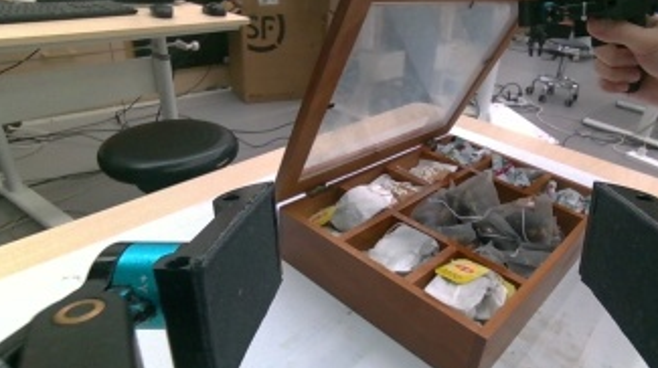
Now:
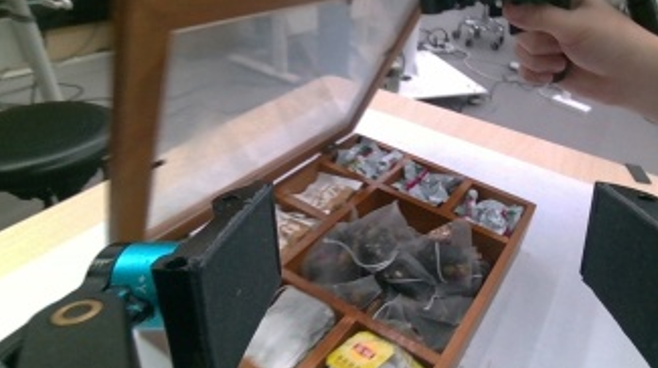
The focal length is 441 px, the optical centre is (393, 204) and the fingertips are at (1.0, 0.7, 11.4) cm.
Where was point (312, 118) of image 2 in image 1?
[417, 121]
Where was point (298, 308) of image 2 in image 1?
[412, 236]
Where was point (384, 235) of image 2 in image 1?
[478, 199]
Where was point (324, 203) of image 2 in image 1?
[427, 177]
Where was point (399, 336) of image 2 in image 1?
[492, 264]
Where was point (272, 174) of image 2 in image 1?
[387, 153]
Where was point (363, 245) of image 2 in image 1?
[461, 203]
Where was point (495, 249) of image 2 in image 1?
[571, 223]
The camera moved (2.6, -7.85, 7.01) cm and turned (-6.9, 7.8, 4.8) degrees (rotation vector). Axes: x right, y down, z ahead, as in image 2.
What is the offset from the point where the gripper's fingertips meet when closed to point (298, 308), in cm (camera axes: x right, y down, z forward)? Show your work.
Same point in image 1: (412, 236)
Lens distortion: small
Corrected for the turn = (412, 236) rotated by (6.9, -7.8, -4.8) degrees = (352, 184)
Parallax in y = 184 - 308 = -124 px
Pixels from centre = 184 - 204 = -20 px
Depth = (focal length * move down - pixels from centre * move ahead) / parallax = (441 * (-7.85) - (-20) * 7.01) / (-124) = (-3461.85 - (-140.2)) / (-124) = -3321.65 / (-124) = 26.8 cm
Right of the camera = (x - centre x) * depth / focal length = (298 - 393) * 26.8 / 441 = -5.8 cm
Down from the camera = (y - centre y) * depth / focal length = (308 - 204) * 26.8 / 441 = 6.3 cm
Offset = (right, down, depth) - fingertips = (-5.8, 6.3, 26.8) - (1.0, 0.7, 11.4) = (-6.8, 5.6, 15.4) cm
Would the fingertips close on that exact spot? no
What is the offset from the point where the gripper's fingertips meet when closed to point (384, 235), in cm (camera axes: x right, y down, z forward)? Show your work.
Same point in image 1: (478, 199)
Lens distortion: small
Corrected for the turn = (478, 199) rotated by (6.9, -7.8, -4.8) degrees = (415, 141)
Parallax in y = 141 - 235 = -94 px
Pixels from centre = 141 - 204 = -63 px
Depth = (focal length * move down - pixels from centre * move ahead) / parallax = (441 * (-7.85) - (-63) * 7.01) / (-94) = (-3461.85 - (-441.63)) / (-94) = -3020.22 / (-94) = 32.1 cm
Right of the camera = (x - centre x) * depth / focal length = (384 - 393) * 32.1 / 441 = -0.7 cm
Down from the camera = (y - centre y) * depth / focal length = (235 - 204) * 32.1 / 441 = 2.3 cm
Offset = (right, down, depth) - fingertips = (-0.7, 2.3, 32.1) - (1.0, 0.7, 11.4) = (-1.7, 1.6, 20.7) cm
Would the fingertips close on that exact spot? no
